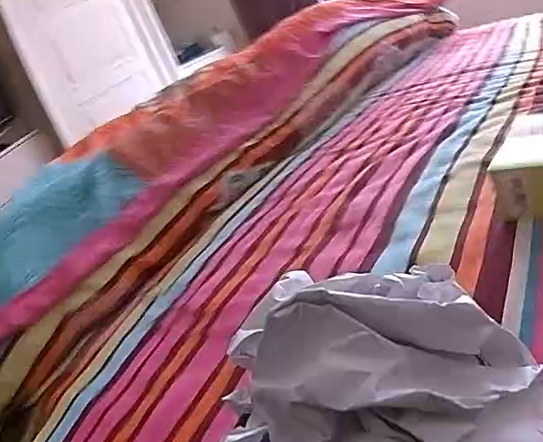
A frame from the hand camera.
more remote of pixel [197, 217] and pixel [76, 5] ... Pixel [76, 5]
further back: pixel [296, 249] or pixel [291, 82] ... Pixel [291, 82]
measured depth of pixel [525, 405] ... 0.08 m
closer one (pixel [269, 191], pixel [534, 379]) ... Pixel [534, 379]
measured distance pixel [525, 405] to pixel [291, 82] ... 0.86 m
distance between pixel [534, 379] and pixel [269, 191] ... 0.63 m
